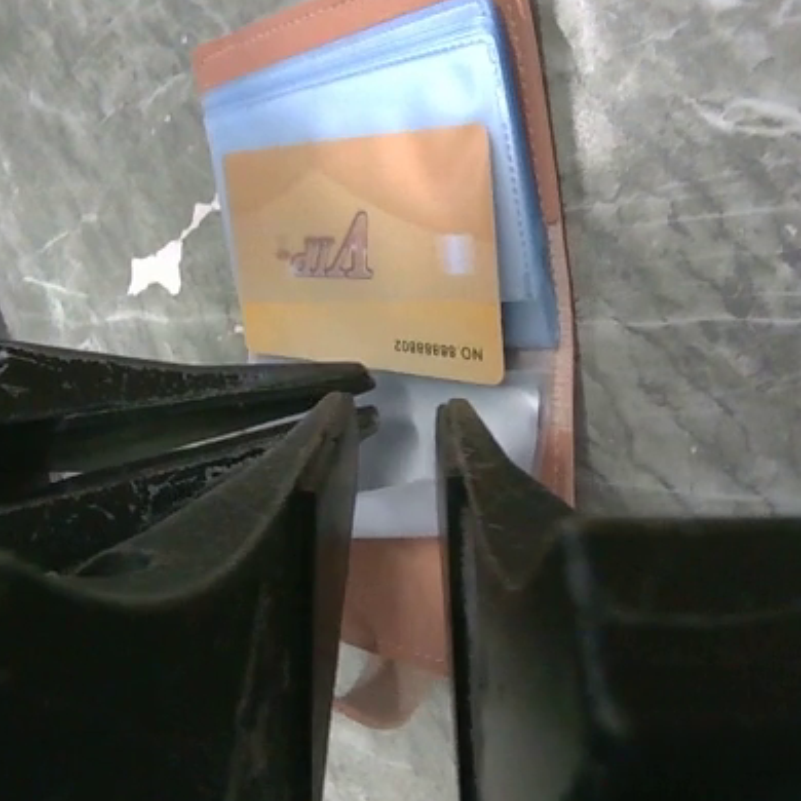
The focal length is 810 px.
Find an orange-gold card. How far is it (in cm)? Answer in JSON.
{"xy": [362, 237], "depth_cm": 18.5}
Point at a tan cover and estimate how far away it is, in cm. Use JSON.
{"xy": [395, 617], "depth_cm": 20.1}
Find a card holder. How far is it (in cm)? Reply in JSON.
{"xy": [426, 70], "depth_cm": 16.6}
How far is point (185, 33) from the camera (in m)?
0.23
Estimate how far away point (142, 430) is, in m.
0.15
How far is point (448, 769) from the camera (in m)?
0.22
